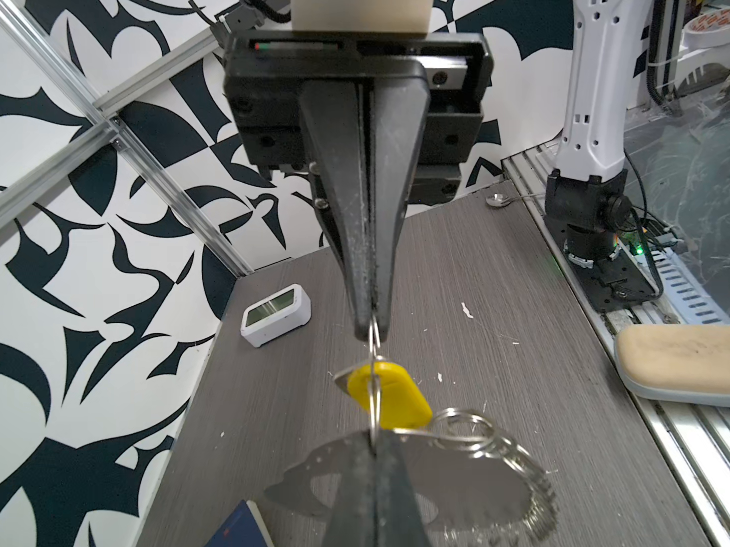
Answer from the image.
Input: When passing the yellow tag at (391, 394) over to the white clock, does the object travel leftward in the photo?
Output: Yes
Input: In a photo editor, should I drag the white clock left or right to bring it horizontally closer to the yellow tag at (391, 394)?
Output: Right
Input: In a camera frame with z pointing forward, is the z-offset from the white clock to the yellow tag at (391, 394) negative or positive?
Output: Negative
Input: Is `depth(the yellow tag at (391, 394)) - depth(the white clock)` negative or positive?
Output: Negative
